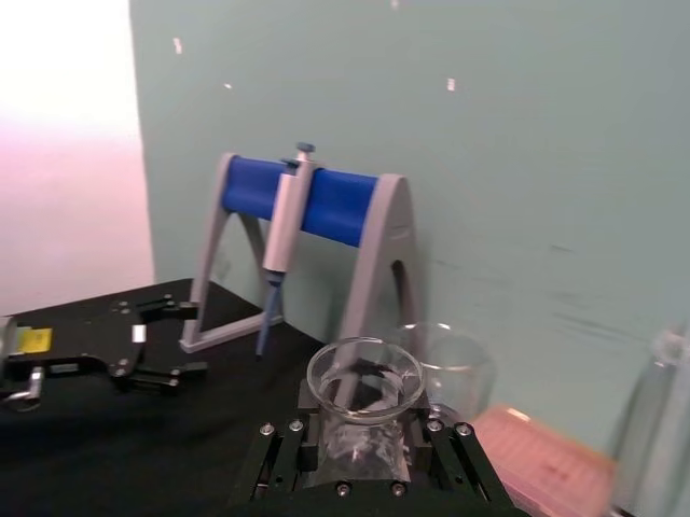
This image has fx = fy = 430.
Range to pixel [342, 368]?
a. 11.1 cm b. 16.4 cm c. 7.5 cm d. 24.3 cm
b. 16.4 cm
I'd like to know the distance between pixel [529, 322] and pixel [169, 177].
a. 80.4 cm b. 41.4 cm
a. 80.4 cm
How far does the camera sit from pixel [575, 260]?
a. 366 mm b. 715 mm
a. 366 mm
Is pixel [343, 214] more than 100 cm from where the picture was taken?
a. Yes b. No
b. No
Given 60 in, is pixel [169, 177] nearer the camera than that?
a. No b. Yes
b. Yes
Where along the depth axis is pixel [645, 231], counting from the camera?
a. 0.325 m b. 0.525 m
a. 0.325 m
